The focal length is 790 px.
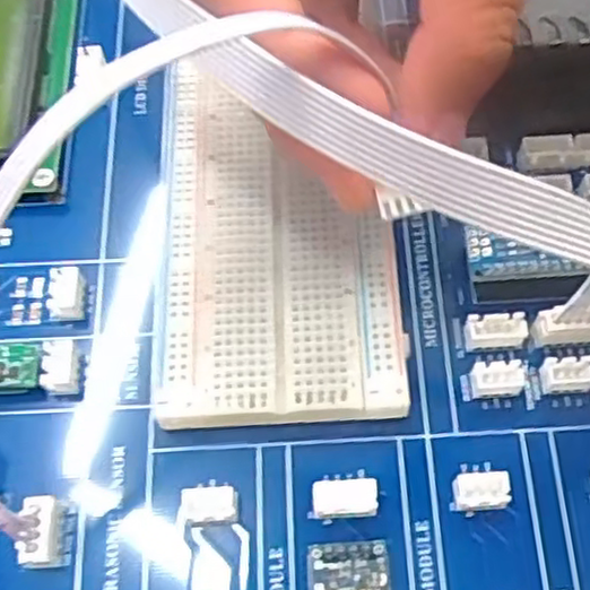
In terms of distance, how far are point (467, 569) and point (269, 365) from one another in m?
0.060

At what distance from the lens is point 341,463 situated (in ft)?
0.568

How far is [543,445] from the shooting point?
172 mm

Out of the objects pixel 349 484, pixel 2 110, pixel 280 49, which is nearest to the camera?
pixel 280 49

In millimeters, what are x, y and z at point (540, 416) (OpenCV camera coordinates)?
(56, 27, 175)

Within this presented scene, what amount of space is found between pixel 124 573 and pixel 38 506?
0.074 feet

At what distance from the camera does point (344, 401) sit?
0.169 meters

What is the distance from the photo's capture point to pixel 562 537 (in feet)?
0.540

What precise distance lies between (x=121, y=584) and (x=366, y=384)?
66 mm

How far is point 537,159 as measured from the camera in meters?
0.202

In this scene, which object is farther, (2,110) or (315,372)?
(2,110)

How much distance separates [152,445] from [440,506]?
65mm

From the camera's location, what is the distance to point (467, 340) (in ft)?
0.601

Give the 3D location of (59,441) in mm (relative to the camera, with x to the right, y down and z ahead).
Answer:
(-52, 33, 178)

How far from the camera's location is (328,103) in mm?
138

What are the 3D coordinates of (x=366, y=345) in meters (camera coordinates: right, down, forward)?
(0.016, 0.011, 0.175)

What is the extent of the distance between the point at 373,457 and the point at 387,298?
0.036 metres

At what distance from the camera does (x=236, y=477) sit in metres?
0.173

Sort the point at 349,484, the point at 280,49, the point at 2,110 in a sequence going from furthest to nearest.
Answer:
the point at 2,110 > the point at 349,484 > the point at 280,49

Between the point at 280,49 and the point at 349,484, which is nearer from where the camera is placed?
the point at 280,49

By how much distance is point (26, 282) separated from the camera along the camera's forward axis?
0.195m

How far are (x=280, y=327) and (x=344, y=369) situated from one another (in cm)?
1.8

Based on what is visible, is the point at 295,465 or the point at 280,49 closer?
the point at 280,49
